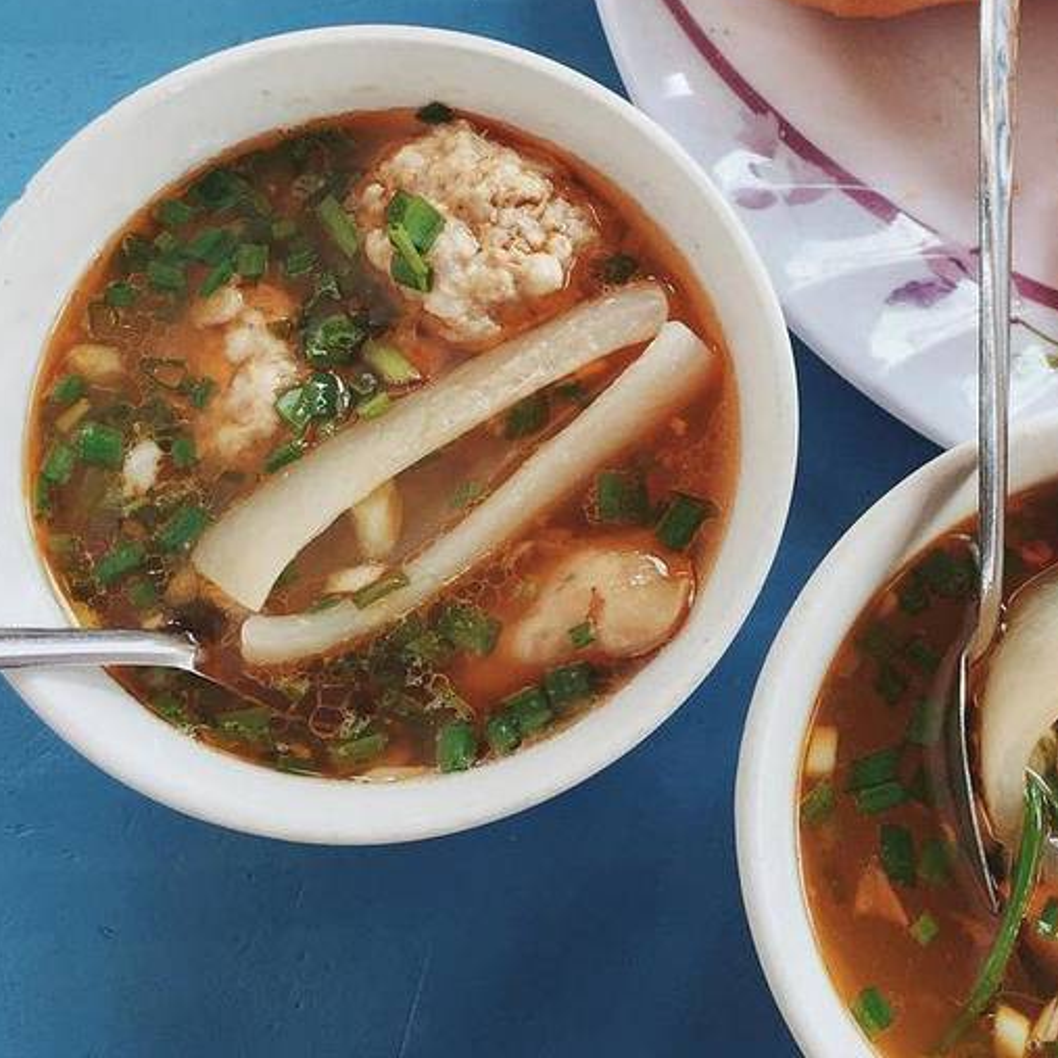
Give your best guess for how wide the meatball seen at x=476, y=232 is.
3.1 cm
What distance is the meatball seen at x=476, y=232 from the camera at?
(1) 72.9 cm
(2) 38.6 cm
2
